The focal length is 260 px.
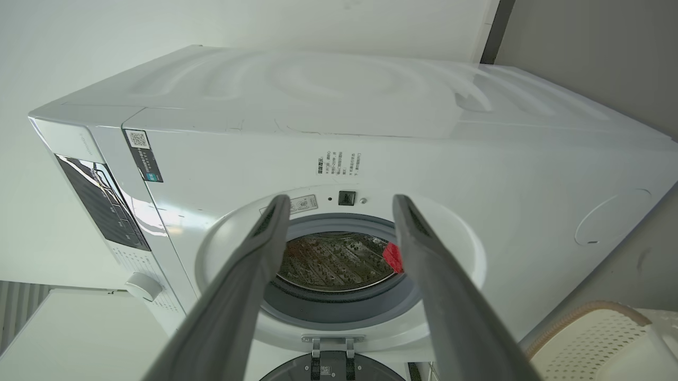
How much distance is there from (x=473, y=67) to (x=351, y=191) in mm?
562

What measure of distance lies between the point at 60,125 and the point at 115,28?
0.625 metres

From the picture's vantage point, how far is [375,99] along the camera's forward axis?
37.2 cm

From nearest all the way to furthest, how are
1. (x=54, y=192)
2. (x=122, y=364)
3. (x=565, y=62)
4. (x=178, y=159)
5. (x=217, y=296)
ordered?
(x=217, y=296)
(x=178, y=159)
(x=565, y=62)
(x=54, y=192)
(x=122, y=364)

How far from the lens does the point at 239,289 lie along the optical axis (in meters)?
0.071

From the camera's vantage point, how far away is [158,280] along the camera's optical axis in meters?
0.428

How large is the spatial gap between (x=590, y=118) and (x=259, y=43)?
0.750 m

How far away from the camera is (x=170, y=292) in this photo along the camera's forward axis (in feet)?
1.465

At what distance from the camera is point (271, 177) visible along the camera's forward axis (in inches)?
11.78

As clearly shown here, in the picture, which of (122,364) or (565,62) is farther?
(122,364)

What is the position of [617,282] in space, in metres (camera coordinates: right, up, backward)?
(0.481, -0.165, -0.420)

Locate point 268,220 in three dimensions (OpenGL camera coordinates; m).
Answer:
(-0.025, -0.013, -0.096)

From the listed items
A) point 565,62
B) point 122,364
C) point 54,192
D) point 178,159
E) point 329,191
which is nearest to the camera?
point 178,159

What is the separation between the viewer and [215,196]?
315mm

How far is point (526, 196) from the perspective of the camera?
32.8 centimetres

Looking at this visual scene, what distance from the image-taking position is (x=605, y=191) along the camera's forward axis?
32.9cm

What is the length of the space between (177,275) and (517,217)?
51.0 cm

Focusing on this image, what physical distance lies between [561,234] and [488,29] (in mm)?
639

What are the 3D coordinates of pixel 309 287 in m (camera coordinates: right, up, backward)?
(-0.064, -0.238, -0.616)

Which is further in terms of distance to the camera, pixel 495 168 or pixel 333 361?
pixel 333 361

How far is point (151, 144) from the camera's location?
0.897 feet

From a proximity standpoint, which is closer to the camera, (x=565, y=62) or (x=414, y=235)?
(x=414, y=235)

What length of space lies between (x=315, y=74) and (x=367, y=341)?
584 mm
